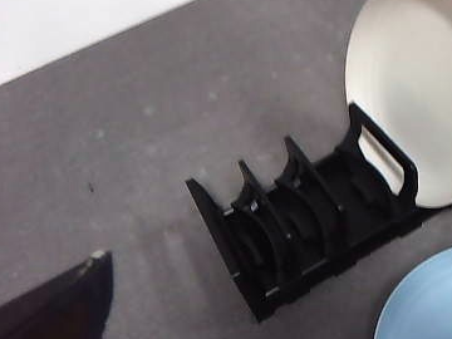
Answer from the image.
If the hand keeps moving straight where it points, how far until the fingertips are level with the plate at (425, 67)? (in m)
around 0.377 m
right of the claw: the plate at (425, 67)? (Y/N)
Y
